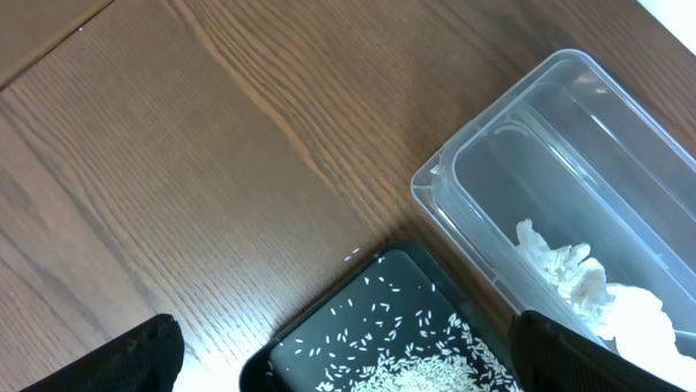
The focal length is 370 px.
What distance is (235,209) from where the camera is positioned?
0.352 m

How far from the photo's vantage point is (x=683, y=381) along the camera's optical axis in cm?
30.8

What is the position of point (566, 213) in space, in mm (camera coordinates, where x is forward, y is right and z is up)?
(352, 206, -16)

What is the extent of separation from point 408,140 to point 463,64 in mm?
95

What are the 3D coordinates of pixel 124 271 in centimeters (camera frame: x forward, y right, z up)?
(34.4, -20.9, -7.1)

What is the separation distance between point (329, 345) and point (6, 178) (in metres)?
0.351

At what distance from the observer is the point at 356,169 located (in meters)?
0.357

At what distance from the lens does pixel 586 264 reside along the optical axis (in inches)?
12.02

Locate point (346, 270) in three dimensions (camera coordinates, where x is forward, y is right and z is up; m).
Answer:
(0.345, -0.001, -0.069)

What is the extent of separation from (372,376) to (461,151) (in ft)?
0.733

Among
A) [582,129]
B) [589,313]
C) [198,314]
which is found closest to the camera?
[589,313]

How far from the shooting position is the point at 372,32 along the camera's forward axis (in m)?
0.376

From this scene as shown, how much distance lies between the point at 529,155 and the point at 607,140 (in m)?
0.078

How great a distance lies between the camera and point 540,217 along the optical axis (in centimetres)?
35.2

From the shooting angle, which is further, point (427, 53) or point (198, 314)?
point (427, 53)

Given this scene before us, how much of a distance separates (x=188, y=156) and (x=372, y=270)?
0.678 feet

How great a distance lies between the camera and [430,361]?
0.330 metres

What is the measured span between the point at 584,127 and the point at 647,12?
0.455 ft

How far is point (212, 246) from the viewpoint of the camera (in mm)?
347

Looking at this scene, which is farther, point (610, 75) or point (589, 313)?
point (610, 75)

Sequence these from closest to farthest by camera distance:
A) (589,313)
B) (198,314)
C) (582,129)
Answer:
(589,313) → (198,314) → (582,129)

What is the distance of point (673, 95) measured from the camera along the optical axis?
367 millimetres

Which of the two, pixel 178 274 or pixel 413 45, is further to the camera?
pixel 413 45
